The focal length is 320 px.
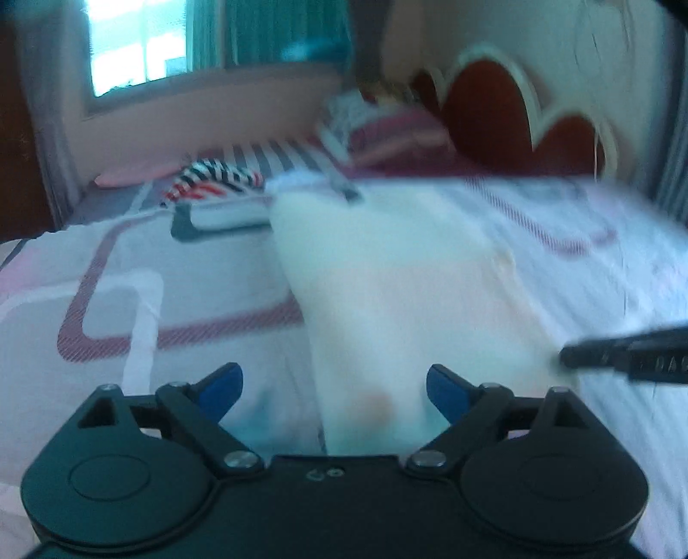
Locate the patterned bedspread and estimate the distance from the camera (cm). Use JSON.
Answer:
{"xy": [129, 310], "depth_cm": 23.8}

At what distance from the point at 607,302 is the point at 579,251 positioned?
0.113m

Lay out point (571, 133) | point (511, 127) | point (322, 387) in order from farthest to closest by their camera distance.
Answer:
point (511, 127) > point (571, 133) > point (322, 387)

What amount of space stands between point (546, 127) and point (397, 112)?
25.10 inches

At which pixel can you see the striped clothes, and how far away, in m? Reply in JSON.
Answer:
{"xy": [215, 181], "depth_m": 0.785}

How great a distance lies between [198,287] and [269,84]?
1699 mm

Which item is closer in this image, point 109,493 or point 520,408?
point 109,493

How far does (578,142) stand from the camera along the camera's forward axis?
2.690 ft

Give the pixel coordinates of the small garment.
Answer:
(387, 293)

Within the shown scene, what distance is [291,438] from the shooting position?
16.7 cm

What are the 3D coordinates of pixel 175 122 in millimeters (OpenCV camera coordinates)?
(-886, -929, 1410)

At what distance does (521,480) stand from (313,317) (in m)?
0.189

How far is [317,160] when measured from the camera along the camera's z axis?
4.456 feet

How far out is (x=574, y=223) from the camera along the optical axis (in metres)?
0.421

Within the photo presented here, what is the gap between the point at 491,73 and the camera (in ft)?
3.511

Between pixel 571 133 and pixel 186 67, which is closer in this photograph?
pixel 571 133

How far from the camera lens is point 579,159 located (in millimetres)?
841

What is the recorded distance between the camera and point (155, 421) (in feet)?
0.281

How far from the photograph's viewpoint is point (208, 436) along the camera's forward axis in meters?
0.069

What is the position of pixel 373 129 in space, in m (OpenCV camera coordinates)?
(0.151, -0.690, 1.225)
